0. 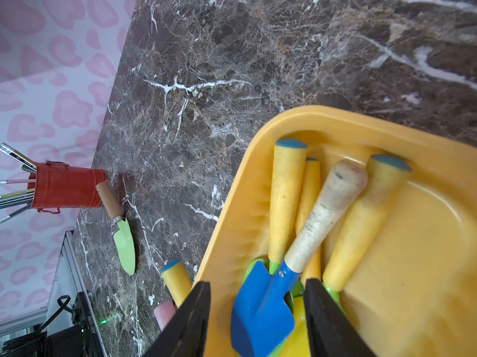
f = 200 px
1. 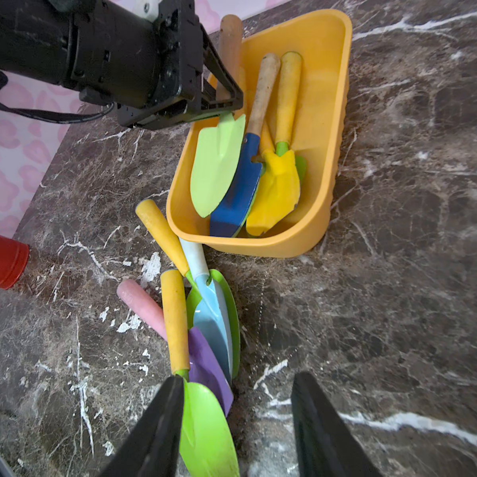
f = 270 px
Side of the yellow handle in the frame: left.
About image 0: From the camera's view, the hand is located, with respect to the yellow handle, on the left.
